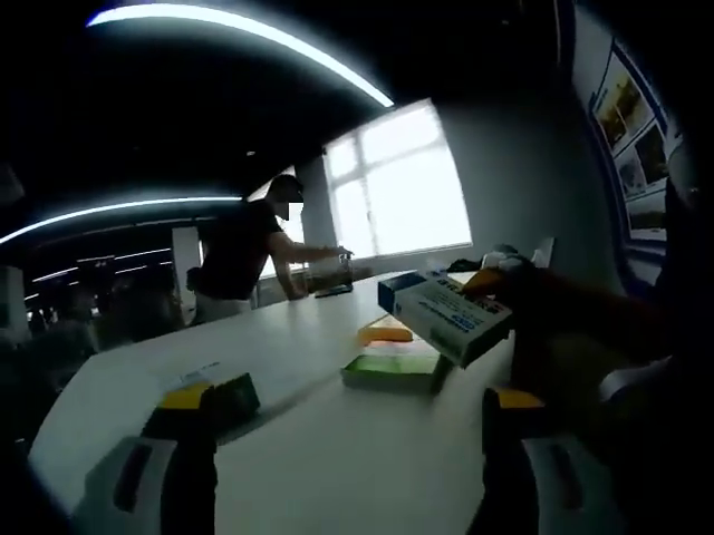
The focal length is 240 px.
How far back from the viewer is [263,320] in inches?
33.74

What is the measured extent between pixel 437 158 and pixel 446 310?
2630mm

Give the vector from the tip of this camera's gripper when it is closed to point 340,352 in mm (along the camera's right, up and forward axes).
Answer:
(-21, -83, 305)

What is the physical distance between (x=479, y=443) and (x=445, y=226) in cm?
252.4

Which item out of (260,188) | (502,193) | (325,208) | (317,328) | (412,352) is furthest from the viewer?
(260,188)

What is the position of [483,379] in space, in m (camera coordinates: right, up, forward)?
(0.157, -0.118, 0.236)

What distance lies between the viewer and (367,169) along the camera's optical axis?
2.853 metres

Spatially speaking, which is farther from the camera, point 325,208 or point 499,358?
point 325,208

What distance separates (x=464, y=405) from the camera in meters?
0.202

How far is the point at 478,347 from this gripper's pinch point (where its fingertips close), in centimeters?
9.6

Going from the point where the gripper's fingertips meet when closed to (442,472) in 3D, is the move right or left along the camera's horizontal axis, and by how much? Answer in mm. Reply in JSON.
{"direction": "right", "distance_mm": 70}

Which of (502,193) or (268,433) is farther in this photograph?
(502,193)

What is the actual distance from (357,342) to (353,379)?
173 millimetres

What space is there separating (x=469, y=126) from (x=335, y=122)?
198.0cm

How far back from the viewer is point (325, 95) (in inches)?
90.12

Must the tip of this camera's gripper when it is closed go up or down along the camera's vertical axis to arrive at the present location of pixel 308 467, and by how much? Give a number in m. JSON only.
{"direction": "down", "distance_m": 0.108}

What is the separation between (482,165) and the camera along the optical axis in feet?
6.357

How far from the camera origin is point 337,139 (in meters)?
3.026

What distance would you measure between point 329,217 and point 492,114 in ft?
8.556

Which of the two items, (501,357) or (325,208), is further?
(325,208)

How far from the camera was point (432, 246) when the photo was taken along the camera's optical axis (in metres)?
2.527

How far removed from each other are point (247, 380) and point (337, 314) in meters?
0.522

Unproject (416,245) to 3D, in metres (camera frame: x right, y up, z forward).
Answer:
(0.735, 0.420, 2.658)

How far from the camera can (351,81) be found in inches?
63.36

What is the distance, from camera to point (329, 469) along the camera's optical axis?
0.490 ft

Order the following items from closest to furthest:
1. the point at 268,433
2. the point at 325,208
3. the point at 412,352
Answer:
the point at 268,433
the point at 412,352
the point at 325,208

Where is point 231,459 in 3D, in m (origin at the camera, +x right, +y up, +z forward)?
(-0.118, -0.172, 0.156)
